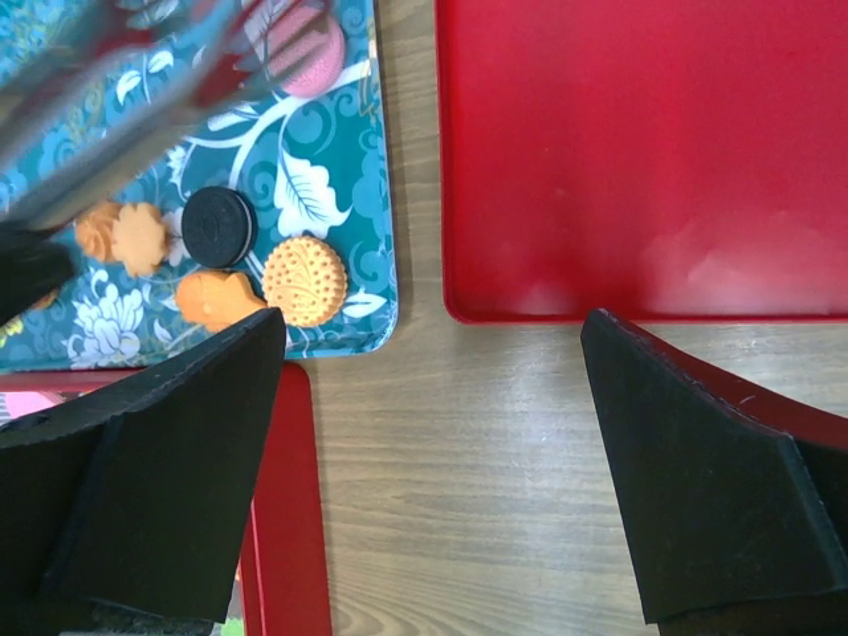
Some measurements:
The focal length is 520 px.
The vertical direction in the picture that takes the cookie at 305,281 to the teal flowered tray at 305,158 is up.
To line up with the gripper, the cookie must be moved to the right in this image.
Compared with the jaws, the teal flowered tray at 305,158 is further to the left in the image.
